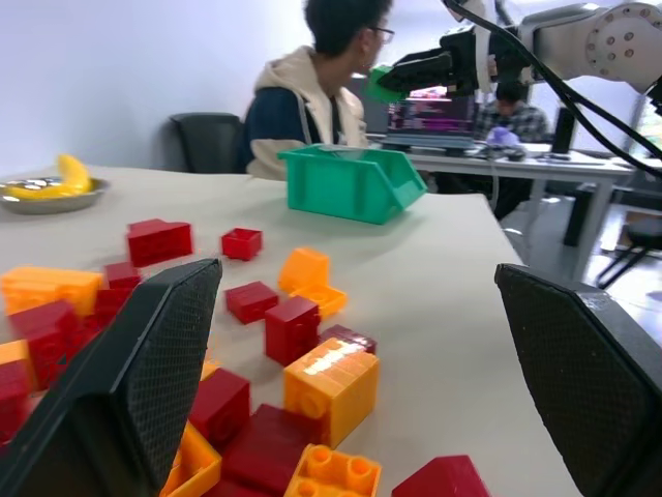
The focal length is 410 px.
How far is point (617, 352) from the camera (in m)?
0.062
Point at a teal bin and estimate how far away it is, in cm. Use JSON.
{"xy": [351, 181], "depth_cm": 57.0}
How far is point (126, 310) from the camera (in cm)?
6.9
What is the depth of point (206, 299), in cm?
9.2
